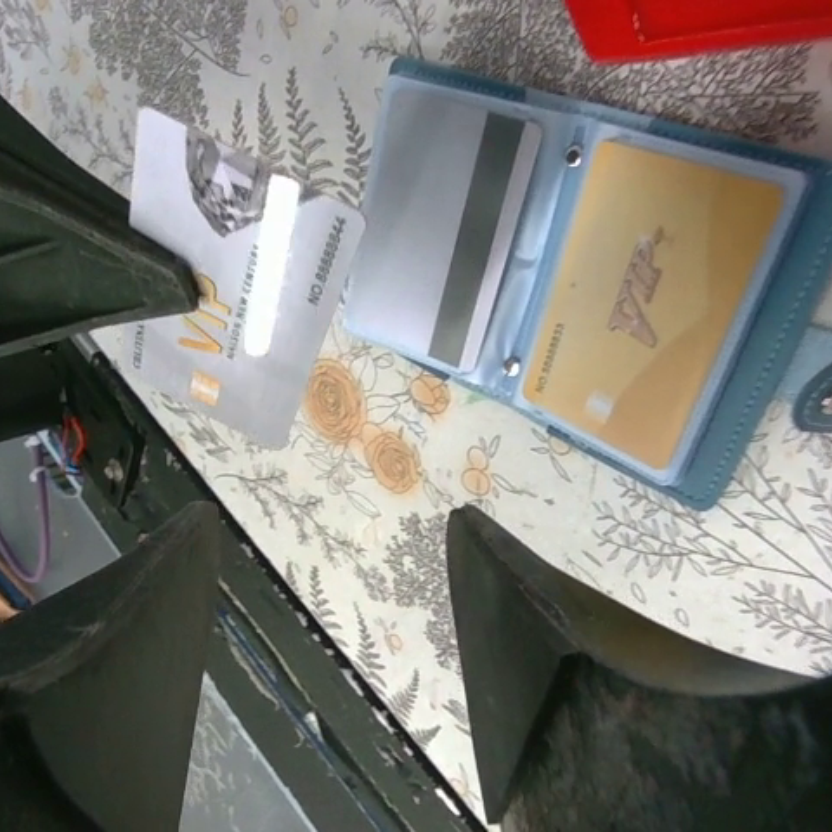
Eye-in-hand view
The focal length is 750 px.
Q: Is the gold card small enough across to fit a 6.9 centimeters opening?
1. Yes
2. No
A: 1
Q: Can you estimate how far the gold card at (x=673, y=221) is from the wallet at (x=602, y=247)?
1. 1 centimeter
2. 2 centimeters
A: 2
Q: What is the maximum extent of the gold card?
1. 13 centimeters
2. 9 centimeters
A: 2
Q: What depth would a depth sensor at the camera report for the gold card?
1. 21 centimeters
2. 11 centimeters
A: 1
